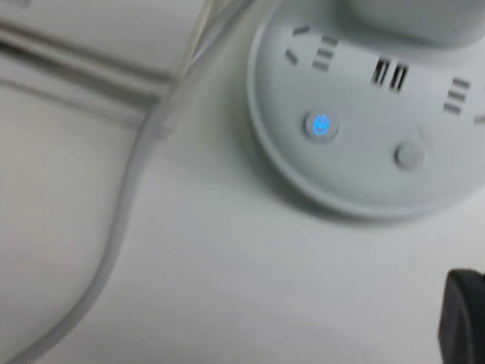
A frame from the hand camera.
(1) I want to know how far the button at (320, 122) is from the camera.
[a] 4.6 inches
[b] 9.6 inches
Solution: b
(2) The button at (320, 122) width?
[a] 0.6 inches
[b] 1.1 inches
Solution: a
